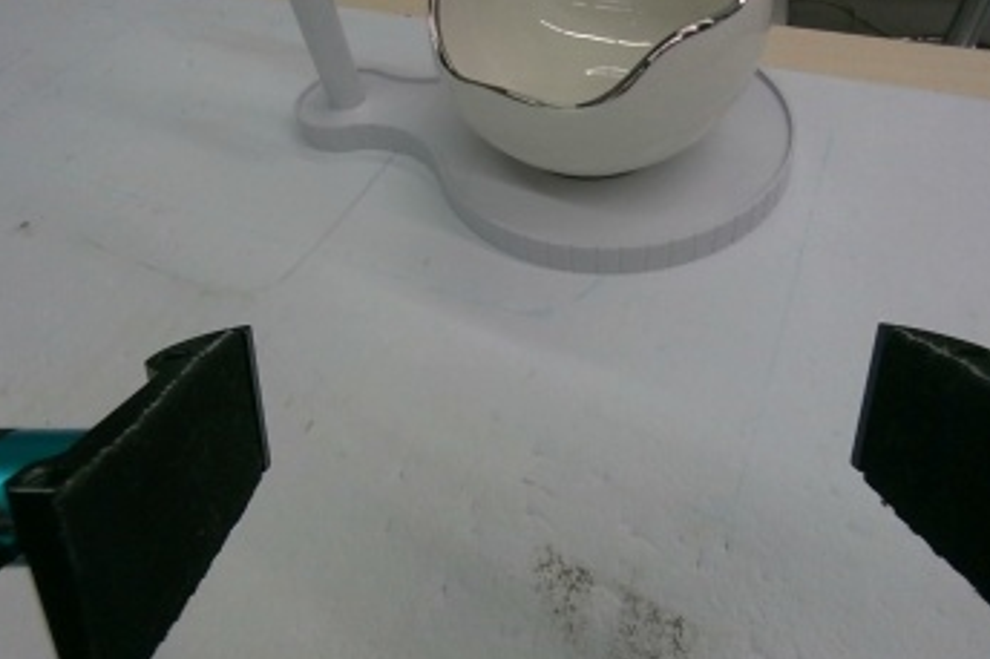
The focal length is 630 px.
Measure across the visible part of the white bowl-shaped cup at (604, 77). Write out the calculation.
Physical size: about 11.4 cm
Endpoints: (447, 77), (749, 77)
Apparent size = 749 - 447 = 302 px
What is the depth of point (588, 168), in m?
0.248
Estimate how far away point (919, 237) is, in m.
0.257
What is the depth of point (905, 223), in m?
0.262
